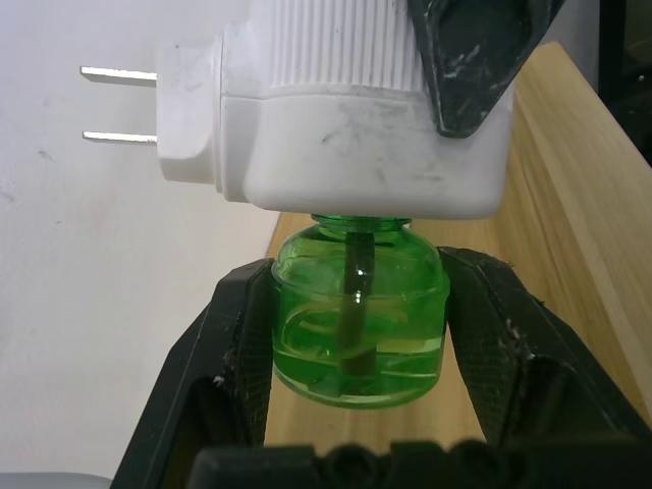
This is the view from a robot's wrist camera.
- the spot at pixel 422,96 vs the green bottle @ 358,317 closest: spot at pixel 422,96
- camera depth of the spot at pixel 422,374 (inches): 4
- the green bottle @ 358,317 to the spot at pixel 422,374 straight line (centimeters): 2
